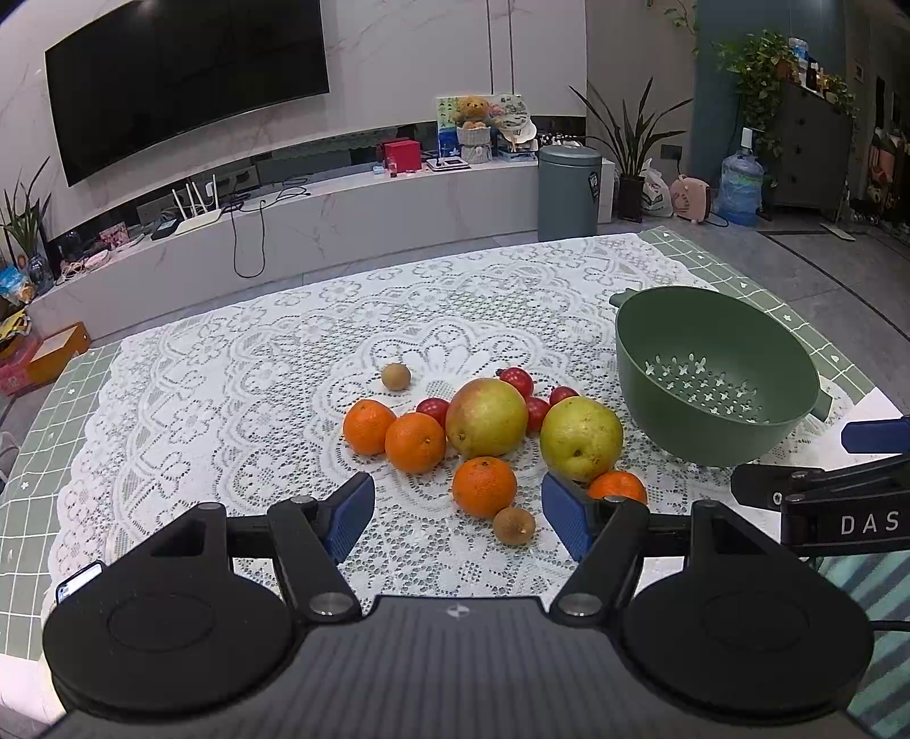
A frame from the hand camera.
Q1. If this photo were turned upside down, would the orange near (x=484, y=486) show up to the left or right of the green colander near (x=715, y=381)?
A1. Right.

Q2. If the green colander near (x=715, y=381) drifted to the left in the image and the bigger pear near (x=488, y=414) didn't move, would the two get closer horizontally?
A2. Yes.

